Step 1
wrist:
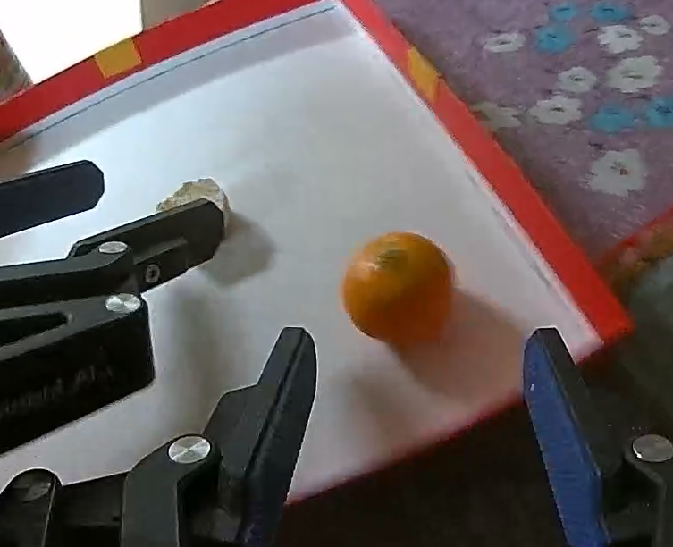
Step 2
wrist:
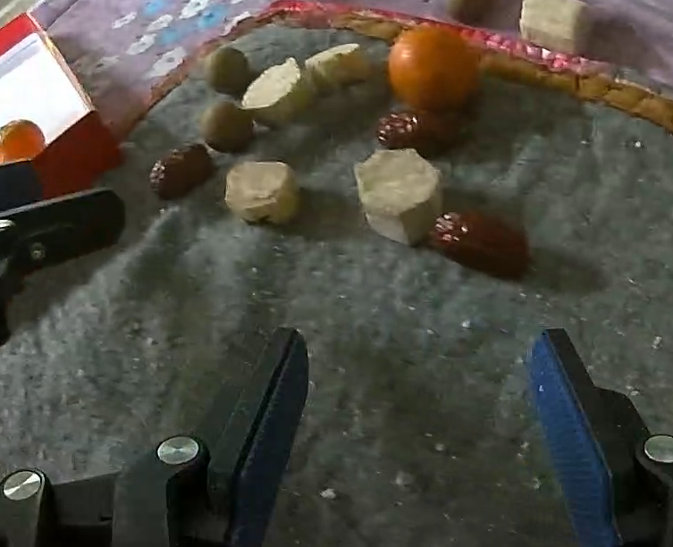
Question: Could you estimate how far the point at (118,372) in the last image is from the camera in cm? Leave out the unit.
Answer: 18.8

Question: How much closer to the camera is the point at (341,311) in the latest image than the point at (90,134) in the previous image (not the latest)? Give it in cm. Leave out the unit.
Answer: 10.1

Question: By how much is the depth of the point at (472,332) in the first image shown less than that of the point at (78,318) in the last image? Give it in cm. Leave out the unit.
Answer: 3.4

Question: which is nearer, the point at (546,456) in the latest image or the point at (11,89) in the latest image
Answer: point at (546,456) in the latest image

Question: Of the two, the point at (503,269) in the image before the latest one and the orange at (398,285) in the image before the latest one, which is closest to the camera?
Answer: orange at (398,285) in the image before the latest one

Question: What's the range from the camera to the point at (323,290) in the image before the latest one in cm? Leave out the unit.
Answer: 19.1

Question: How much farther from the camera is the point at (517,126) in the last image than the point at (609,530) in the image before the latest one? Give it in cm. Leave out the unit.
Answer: 13.5

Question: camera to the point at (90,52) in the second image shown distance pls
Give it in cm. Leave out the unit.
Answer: 35.0

